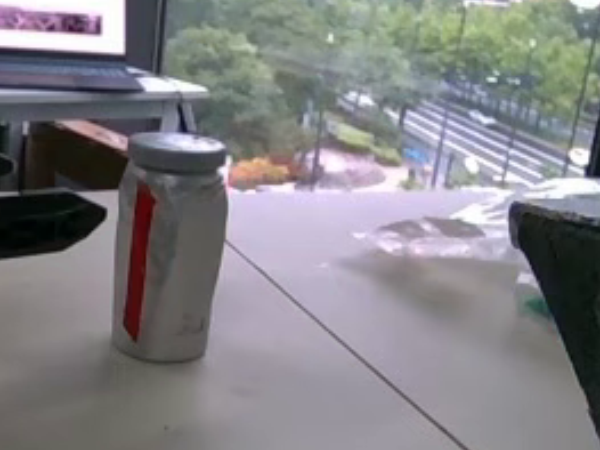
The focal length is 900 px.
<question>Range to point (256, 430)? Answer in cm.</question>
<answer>approximately 42.1 cm</answer>
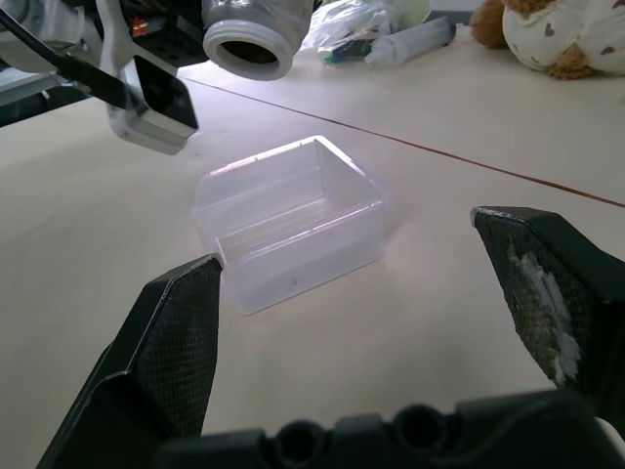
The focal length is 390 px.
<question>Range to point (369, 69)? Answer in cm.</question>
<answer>approximately 48.3 cm</answer>
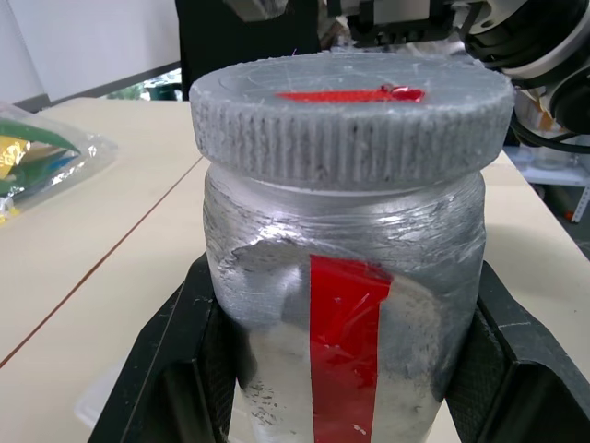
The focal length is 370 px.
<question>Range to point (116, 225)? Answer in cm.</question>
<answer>approximately 29.5 cm</answer>
